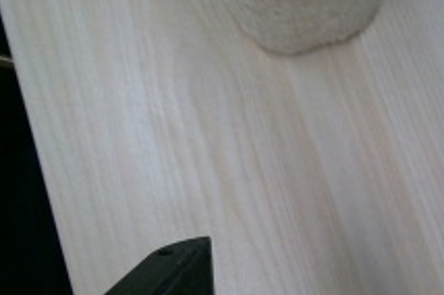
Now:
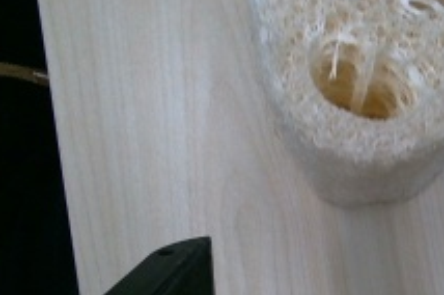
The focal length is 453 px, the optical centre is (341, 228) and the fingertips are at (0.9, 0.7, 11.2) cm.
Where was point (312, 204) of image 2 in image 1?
[261, 61]
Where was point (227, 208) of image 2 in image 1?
[180, 78]
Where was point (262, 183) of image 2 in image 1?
[210, 51]
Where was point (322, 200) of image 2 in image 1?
[270, 54]
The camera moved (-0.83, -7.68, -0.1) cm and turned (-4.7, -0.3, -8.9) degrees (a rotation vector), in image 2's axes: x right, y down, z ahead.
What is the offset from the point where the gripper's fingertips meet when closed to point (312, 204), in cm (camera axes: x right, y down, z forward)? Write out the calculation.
Match in image 1: (261, 61)
Lens distortion: small
Corrected for the turn = (261, 61) rotated by (4.7, 0.3, 8.9) degrees = (291, 7)
Shift in y = 7 - 204 = -197 px
Pixels from centre = 7 - 228 = -221 px
Depth = (focal length * move down - pixels from centre * move ahead) / shift = (453 * (-7.68) - (-221) * (-0.1)) / (-197) = (-3479.04 - 22.1) / (-197) = -3501.14 / (-197) = 17.8 cm
Right of the camera = (x - centre x) * depth / focal length = (312 - 341) * 17.8 / 453 = -1.1 cm
Down from the camera = (y - centre y) * depth / focal length = (204 - 228) * 17.8 / 453 = -0.9 cm
Offset = (right, down, depth) - fingertips = (-1.1, -0.9, 17.8) - (0.9, 0.7, 11.2) = (-2.0, -1.6, 6.6) cm
Between the fingers? no
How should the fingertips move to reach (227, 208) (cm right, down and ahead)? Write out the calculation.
Match in image 1: (180, 78)
Lens distortion: small
Corrected for the turn = (180, 78) rotated by (4.7, 0.3, 8.9) degrees = (206, 12)
Shift in y = 12 - 208 = -196 px
Pixels from centre = 12 - 228 = -216 px
Depth = (focal length * move down - pixels from centre * move ahead) / shift = (453 * (-7.68) - (-216) * (-0.1)) / (-196) = (-3479.04 - 21.6) / (-196) = -3500.64 / (-196) = 17.9 cm
Right of the camera = (x - centre x) * depth / focal length = (227 - 341) * 17.9 / 453 = -4.5 cm
Down from the camera = (y - centre y) * depth / focal length = (208 - 228) * 17.9 / 453 = -0.8 cm
Offset = (right, down, depth) - fingertips = (-4.5, -0.8, 17.9) - (0.9, 0.7, 11.2) = (-5.4, -1.5, 6.7) cm
Between the fingers? no
